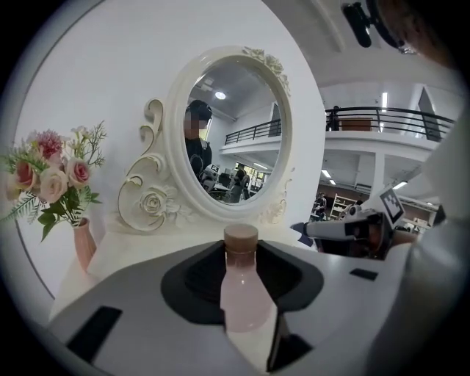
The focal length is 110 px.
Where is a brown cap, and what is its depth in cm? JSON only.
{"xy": [240, 239], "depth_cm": 8.7}
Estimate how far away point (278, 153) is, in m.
0.517
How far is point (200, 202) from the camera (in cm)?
29.0
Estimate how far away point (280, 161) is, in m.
0.506
